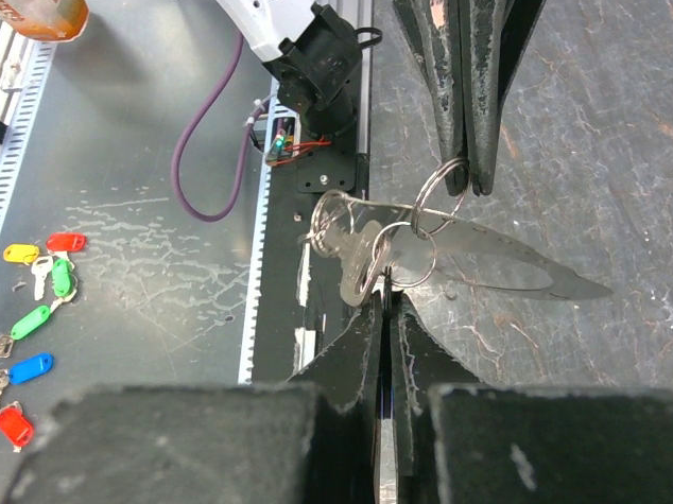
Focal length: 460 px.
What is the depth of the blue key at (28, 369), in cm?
49.1
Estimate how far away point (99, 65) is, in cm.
63.9
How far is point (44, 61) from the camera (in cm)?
65.4
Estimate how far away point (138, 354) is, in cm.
49.3
